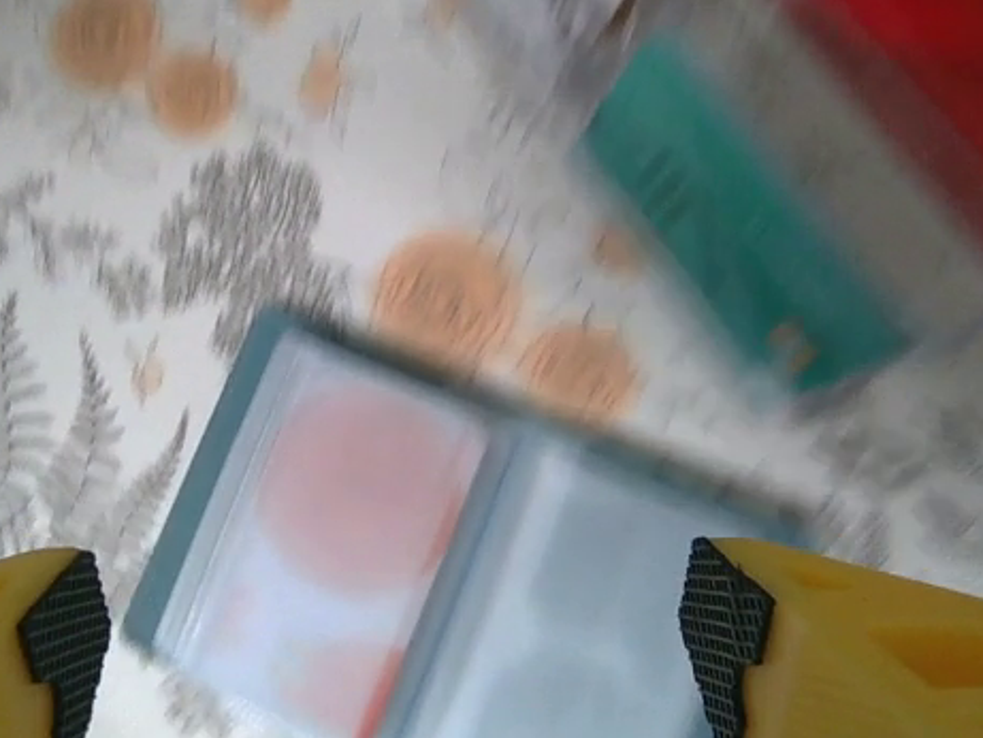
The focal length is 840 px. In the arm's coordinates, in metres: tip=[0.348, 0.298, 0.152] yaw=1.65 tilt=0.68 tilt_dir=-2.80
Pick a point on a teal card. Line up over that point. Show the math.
Teal card: at (796, 308)
Where the gripper would land: (490, 503)
Error right in the image ~ 0.073 m
Error up in the image ~ 0.042 m
Image right, in the arm's axes = (cos(yaw), sin(yaw)) = (cos(1.65), sin(1.65)) = (-0.079, 0.997)
Image up, in the arm's axes = (-sin(yaw), cos(yaw)) = (-0.997, -0.079)
Move = error right * image right + error up * image up = 0.073 * (-0.079, 0.997) + 0.042 * (-0.997, -0.079) = (-0.048, 0.069) m
Target = tip + move = (0.348, 0.298) + (-0.048, 0.069) = (0.300, 0.367) m
Distance to move = sqrt((-0.048)**2 + 0.069**2) = 0.084 m
Lined up before moving (within 0.02 m)? 0.084 >= 0.02, so no
